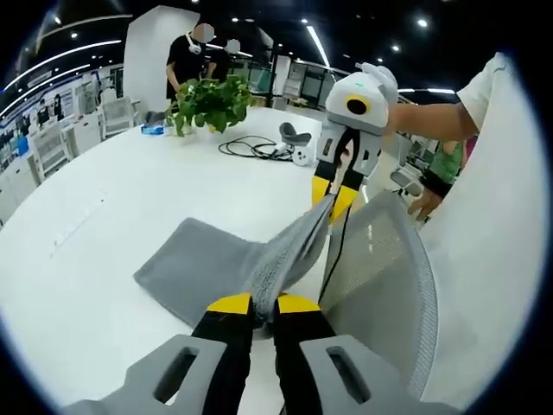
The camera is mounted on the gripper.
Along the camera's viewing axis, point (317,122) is 1510 millimeters out.
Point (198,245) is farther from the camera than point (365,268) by 49 millimeters.
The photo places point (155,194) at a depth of 420 millimeters.
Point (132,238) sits 305 millimeters from the camera.
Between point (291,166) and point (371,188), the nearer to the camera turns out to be point (291,166).
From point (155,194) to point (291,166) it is 472 millimeters.
